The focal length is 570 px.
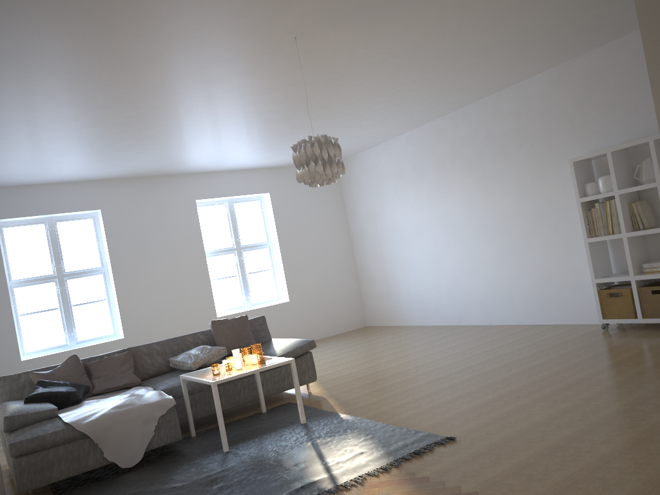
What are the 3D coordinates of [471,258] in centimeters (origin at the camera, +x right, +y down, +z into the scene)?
(185, 3, 747)

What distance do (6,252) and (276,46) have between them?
4.86 metres

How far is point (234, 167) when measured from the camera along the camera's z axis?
27.4 feet

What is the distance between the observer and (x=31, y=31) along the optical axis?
3.26 metres

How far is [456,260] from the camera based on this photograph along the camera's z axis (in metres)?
7.70

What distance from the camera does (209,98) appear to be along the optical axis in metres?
5.02

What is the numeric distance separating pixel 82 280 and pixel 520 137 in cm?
577

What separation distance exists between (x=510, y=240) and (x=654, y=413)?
3.84m

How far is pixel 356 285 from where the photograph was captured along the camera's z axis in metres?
9.58

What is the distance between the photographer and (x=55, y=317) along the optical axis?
7292 mm

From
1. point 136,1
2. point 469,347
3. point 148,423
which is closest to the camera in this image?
point 136,1

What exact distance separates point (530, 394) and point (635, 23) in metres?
3.52

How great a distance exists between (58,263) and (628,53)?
690cm

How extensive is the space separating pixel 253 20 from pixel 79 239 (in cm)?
498

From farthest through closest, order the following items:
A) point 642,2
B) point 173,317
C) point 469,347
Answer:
point 173,317, point 469,347, point 642,2

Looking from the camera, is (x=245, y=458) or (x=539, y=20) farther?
(x=539, y=20)

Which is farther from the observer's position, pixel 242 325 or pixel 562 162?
pixel 562 162

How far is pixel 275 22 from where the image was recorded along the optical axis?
373cm

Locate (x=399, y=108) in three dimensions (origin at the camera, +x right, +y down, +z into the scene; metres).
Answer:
(0.81, -1.72, 6.66)

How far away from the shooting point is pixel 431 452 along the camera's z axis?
3.29 meters

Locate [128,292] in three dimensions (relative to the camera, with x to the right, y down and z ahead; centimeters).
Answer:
(-267, 47, 757)

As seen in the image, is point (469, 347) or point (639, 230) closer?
point (639, 230)

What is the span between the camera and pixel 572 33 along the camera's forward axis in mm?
5085
